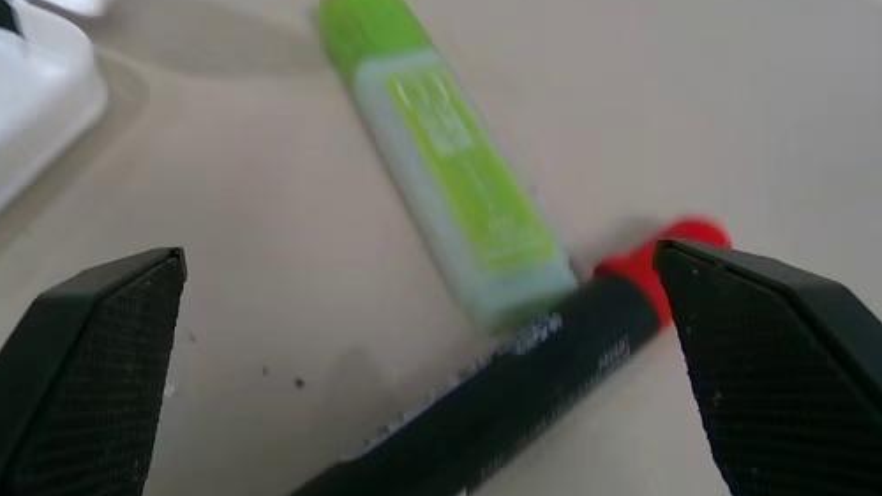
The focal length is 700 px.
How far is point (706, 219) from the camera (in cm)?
17.9
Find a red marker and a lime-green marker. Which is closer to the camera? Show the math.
Red marker: pixel (480, 445), depth ≈ 13.3 cm
Lime-green marker: pixel (445, 152), depth ≈ 17.7 cm
Comparison: 13.3 < 17.7
Closer: red marker
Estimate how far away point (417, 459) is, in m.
0.13
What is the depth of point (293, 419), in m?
0.14
